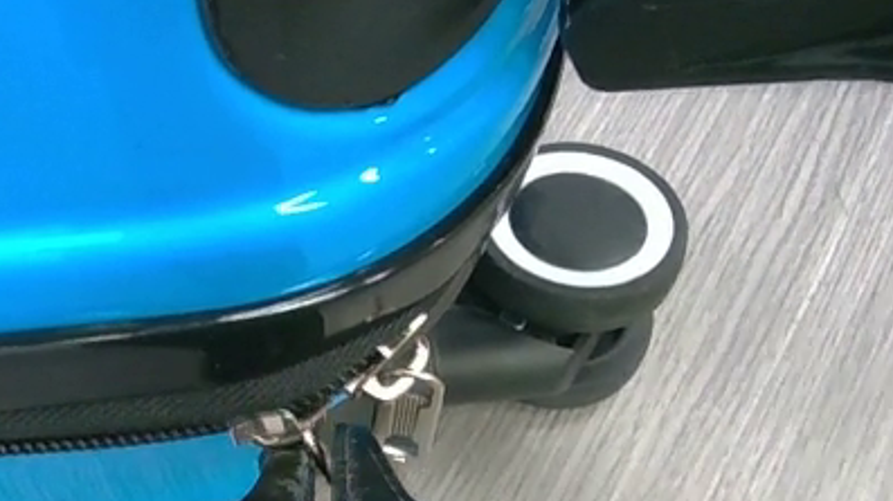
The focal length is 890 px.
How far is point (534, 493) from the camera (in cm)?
23.7
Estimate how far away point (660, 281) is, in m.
0.21
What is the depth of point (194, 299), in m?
0.10
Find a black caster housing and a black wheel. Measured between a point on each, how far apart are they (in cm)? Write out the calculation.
Black caster housing: at (549, 326), depth: about 21.7 cm
Black wheel: at (619, 351), depth: about 23.3 cm
Gap across the image: about 2.3 cm
Depth gap = 23.3 - 21.7 = 1.6 cm
Distance = sqrt(gap across the image^2 + depth gap^2) = sqrt(2.3^2 + 1.6^2) = 2.8 cm
